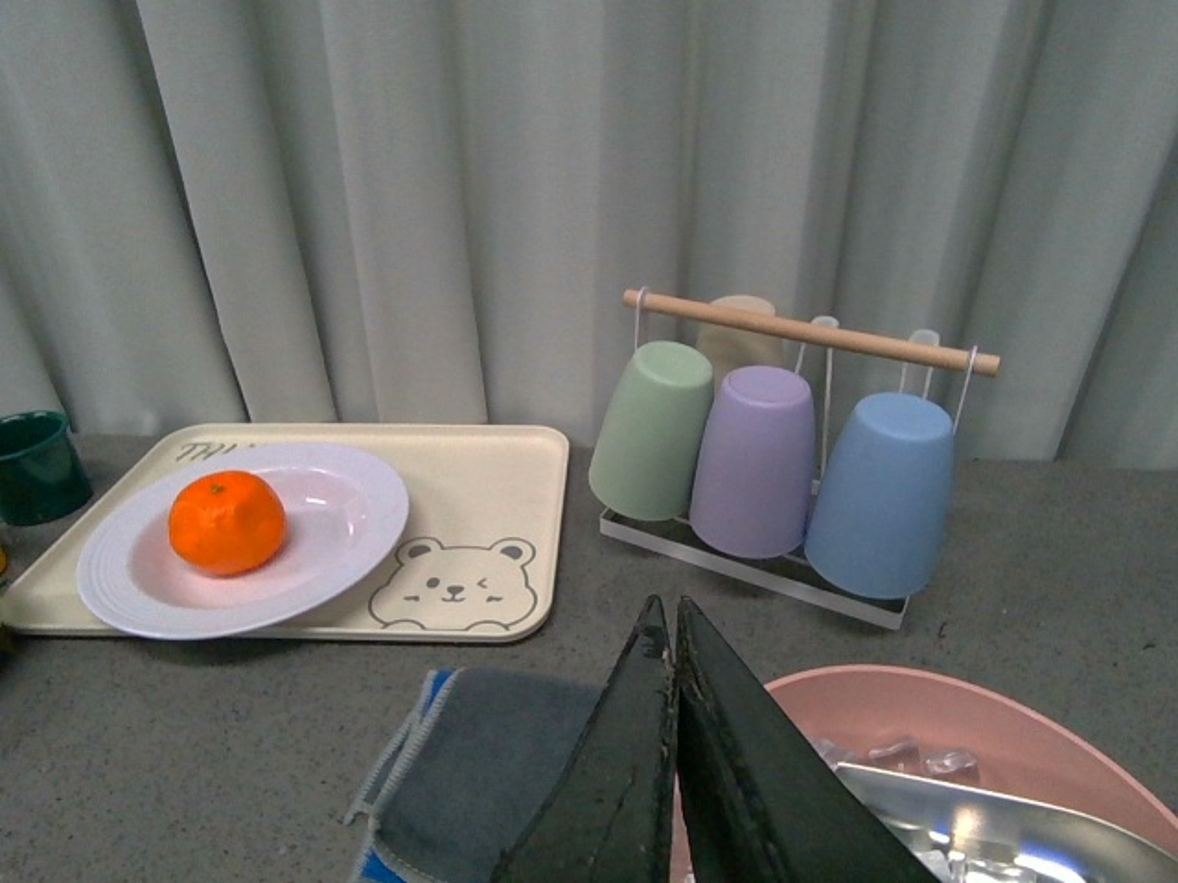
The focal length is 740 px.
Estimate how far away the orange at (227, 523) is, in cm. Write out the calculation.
True size: about 7.3 cm
Endpoints: (227, 471), (227, 574)
Apparent size = 574 - 471 = 103 px
Distance from the camera = focal length * true size / apparent size = 740 * 7.3 / 103 = 52.4 cm
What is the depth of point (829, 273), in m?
0.64
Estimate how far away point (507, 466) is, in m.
0.66
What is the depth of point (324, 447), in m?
0.62
